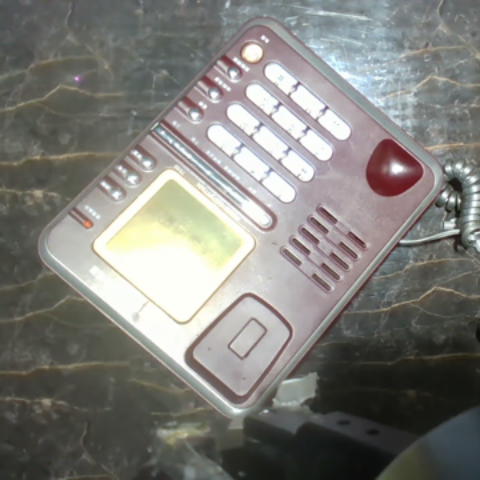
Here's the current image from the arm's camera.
### If I'm looking through this camera, how far away is the yellowish display?
A. 14 in
B. 22 in
A

### Width across the yellowish display, please. Roughly is fine.
3 in

